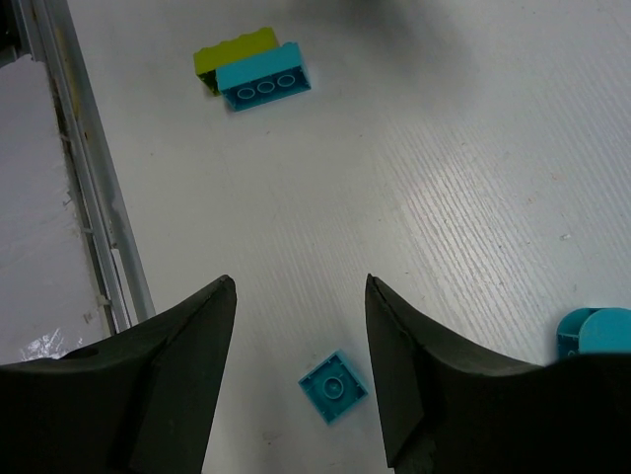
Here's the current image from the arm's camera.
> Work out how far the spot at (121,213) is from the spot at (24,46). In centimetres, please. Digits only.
21.3
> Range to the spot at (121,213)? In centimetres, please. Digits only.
31.7
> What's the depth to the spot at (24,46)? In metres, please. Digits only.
0.371
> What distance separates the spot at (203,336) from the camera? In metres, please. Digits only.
0.110
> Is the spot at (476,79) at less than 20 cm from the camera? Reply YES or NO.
NO.
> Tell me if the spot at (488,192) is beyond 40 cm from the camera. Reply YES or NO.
NO.
